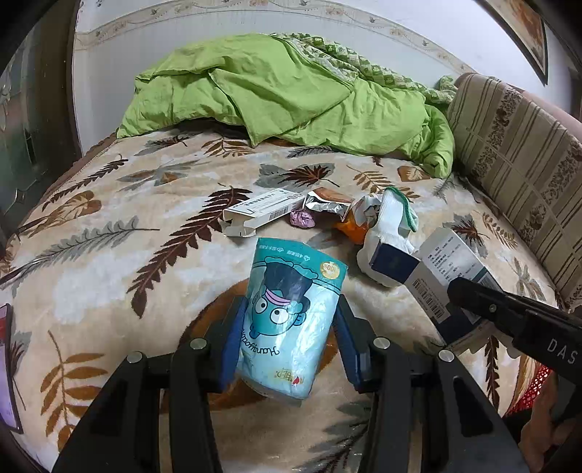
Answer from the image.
Which one is farther, camera-wise: the spot at pixel 219,307 or the teal tissue pack at pixel 291,320? The spot at pixel 219,307
Tell me how far into the scene the spot at pixel 273,433 sits, measured from the camera. [cm] Roughly 10.7cm
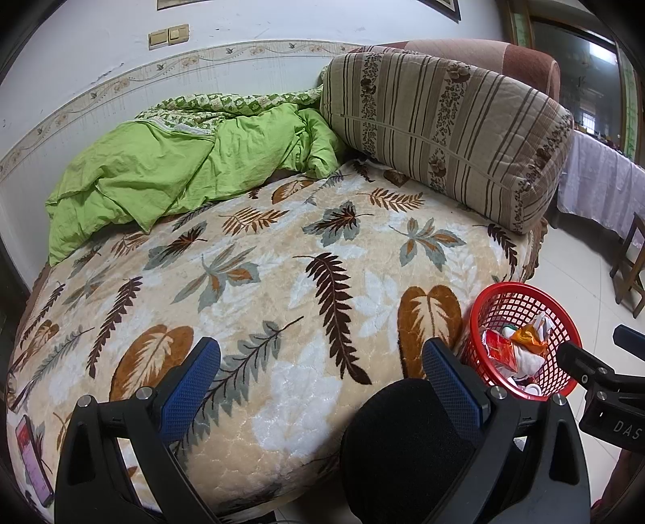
Which one is farther, camera-wise: the rumpled green quilt at pixel 169,173 or the big striped bolster pillow at pixel 443,129? The rumpled green quilt
Tell me how far into the scene the leaf-print blanket at pixel 262,290 sits, measured from the camera. [cm] Roughly 35.7cm
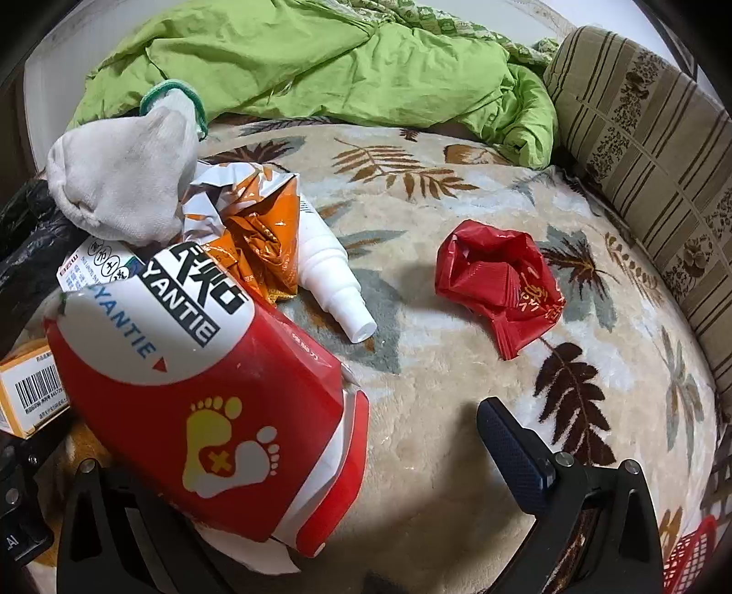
Which one is farther, camera-wise: the blanket at pixel 457,411 or the spot at pixel 290,299? The spot at pixel 290,299
Tell me how far into the scene the spot at pixel 504,307 sits, measured from the camera. [cm] Roughly 13.5cm
